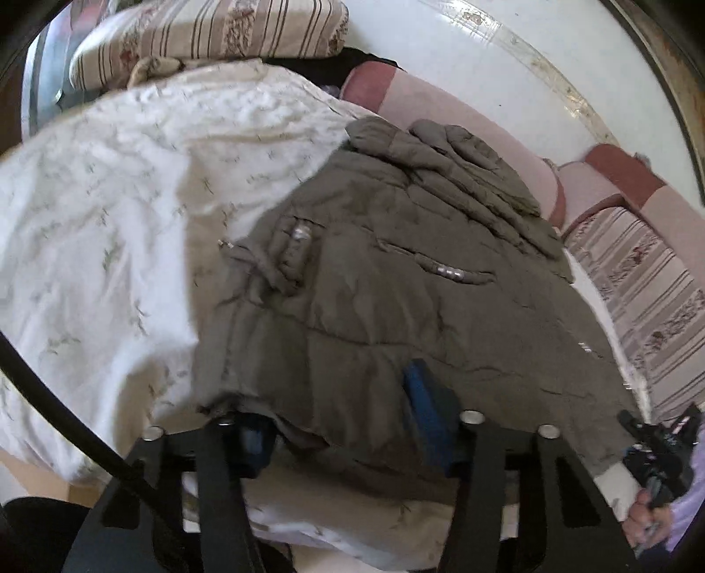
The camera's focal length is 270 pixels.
sensor-to-pink headboard seen at (476, 118) distance (millimeters): 575
larger camera distance point (184, 311) or the olive-brown quilted coat seen at (396, 282): olive-brown quilted coat seen at (396, 282)
distance camera to point (499, 109) (millimeters): 711
farther from viewpoint point (319, 118) vs point (451, 271): point (319, 118)
point (175, 333) distance to camera (millimeters): 98
